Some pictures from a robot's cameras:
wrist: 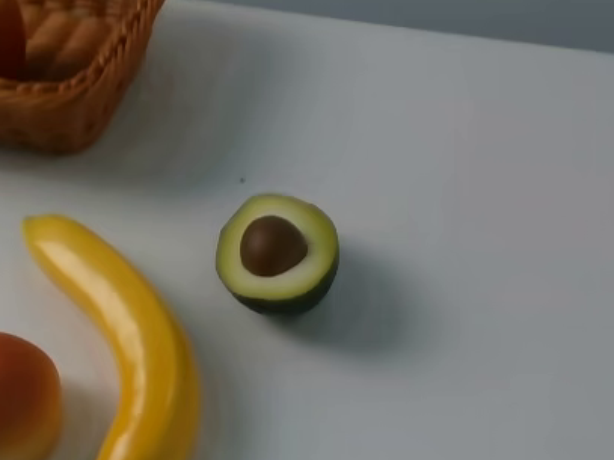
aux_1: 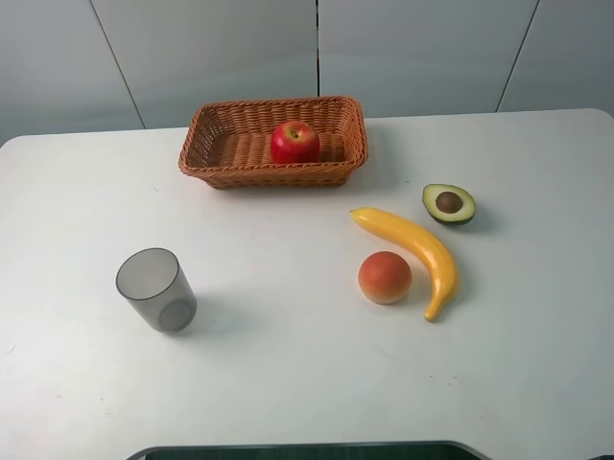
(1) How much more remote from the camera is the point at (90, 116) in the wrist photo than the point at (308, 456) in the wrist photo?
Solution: The gap is 105 millimetres.
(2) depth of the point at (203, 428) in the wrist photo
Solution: Close to 424 millimetres.
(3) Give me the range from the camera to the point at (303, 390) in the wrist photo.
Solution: The depth is 442 millimetres.
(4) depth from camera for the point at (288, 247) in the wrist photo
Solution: About 446 millimetres from the camera.
